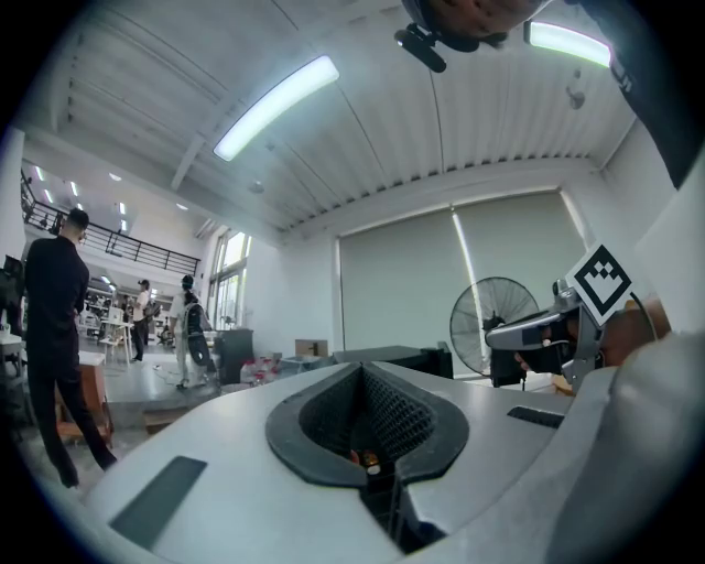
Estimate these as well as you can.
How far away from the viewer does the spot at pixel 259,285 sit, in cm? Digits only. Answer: 302.7
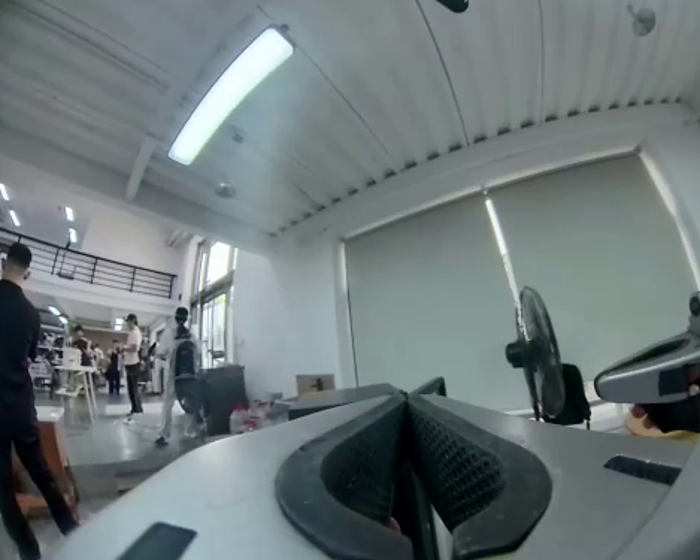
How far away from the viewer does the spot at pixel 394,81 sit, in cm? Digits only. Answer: 126.2
